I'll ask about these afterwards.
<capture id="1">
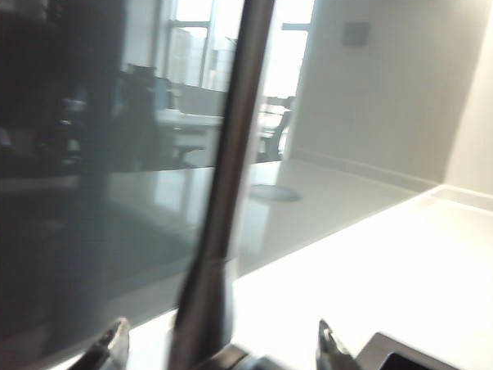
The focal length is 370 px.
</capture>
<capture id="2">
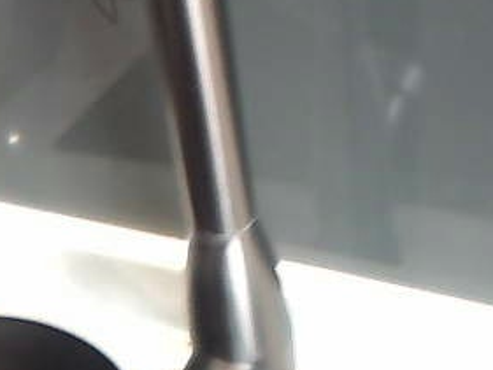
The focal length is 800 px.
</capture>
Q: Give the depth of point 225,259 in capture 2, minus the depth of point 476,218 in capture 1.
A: -82.7 cm
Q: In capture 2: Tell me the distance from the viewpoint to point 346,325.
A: 38.5 cm
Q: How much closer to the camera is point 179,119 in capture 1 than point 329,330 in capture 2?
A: 11.0 cm
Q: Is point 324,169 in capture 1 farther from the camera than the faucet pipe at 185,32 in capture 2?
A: yes
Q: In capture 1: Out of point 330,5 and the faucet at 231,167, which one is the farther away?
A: point 330,5
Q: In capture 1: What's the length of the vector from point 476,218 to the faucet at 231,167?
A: 115.5 cm
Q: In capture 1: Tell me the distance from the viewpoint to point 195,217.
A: 32.7 cm
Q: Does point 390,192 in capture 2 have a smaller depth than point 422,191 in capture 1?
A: yes
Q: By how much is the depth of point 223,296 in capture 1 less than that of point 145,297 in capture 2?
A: 18.8 cm
